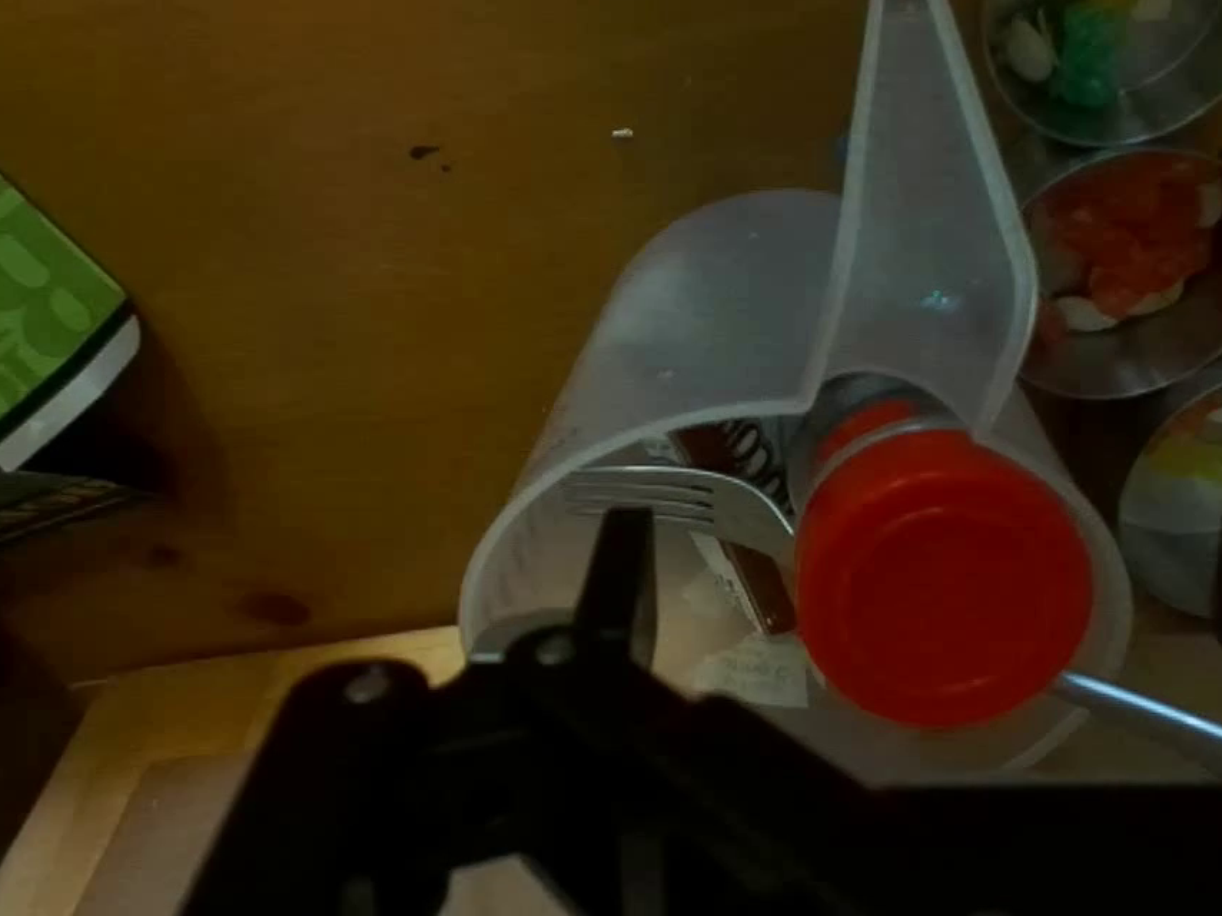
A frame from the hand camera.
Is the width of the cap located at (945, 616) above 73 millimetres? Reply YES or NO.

NO

